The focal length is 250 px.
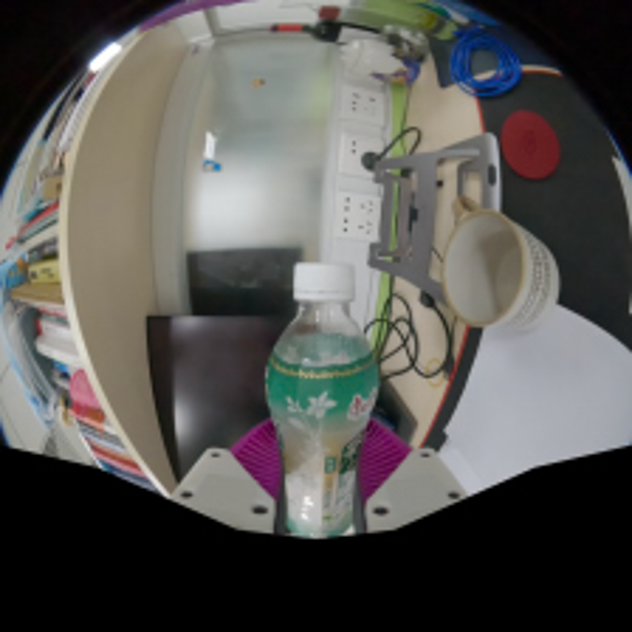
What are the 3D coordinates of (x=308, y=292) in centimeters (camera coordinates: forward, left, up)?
(10.6, 0.3, 1.0)

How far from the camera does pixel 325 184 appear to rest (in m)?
0.41

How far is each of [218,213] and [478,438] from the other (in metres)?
0.53

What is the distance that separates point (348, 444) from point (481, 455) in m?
0.23

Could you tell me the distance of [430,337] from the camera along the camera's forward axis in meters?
0.35

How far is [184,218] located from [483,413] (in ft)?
1.80

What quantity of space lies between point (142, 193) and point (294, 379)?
41.9 cm

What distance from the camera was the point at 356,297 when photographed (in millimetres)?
468

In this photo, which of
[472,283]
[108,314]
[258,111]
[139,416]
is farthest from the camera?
[258,111]

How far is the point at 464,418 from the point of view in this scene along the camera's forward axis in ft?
0.82

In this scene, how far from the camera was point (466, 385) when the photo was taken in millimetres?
255

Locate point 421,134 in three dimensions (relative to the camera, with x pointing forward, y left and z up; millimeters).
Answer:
(304, -179, 309)

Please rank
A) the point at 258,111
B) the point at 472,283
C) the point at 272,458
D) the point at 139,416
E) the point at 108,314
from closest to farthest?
the point at 272,458, the point at 472,283, the point at 108,314, the point at 139,416, the point at 258,111

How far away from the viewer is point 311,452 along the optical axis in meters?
0.10

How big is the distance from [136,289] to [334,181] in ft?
1.25

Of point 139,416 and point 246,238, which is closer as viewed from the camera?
point 139,416

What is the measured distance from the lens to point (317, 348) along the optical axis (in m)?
0.10

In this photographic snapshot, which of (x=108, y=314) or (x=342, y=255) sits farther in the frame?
(x=342, y=255)

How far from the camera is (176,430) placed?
383 mm

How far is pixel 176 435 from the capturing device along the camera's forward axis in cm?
38.3

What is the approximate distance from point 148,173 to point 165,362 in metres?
0.34

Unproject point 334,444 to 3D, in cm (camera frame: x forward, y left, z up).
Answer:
(10.3, -0.8, -6.0)

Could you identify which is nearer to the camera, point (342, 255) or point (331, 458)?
point (331, 458)
